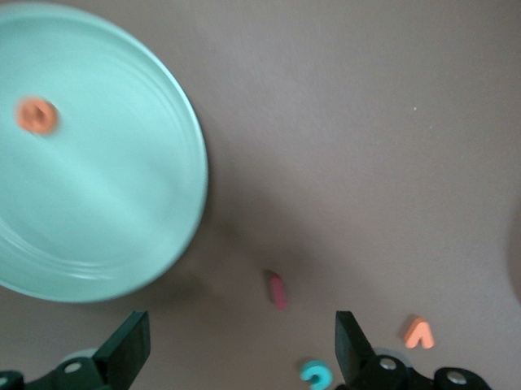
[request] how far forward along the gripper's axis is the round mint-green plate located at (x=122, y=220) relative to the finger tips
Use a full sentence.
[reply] Ignoring sideways offset, the round mint-green plate located at (x=122, y=220) is ahead of the fingertips along the gripper's axis by 7.8cm.
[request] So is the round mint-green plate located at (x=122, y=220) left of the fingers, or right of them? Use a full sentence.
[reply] Relative to the gripper, the round mint-green plate located at (x=122, y=220) is on the left.
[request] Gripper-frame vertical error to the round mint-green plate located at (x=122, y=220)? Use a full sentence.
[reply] The TCP, moving up or down in the end effector's frame to center on the round mint-green plate located at (x=122, y=220), needs to go 3.9cm up.
